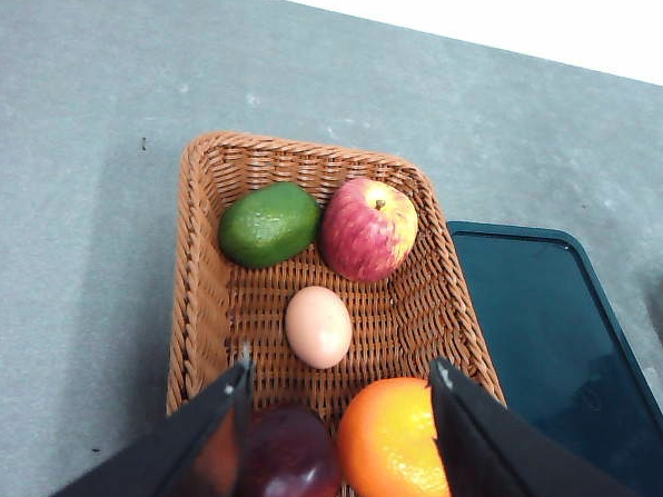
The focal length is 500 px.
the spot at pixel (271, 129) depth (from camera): 497 millimeters
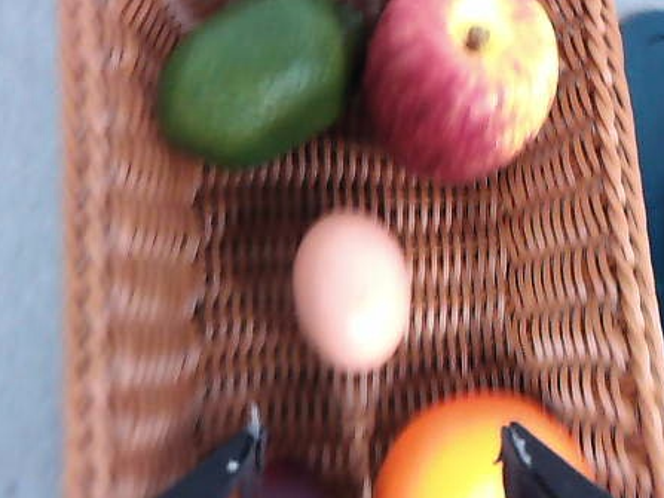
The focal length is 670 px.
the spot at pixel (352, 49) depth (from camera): 255 millimeters
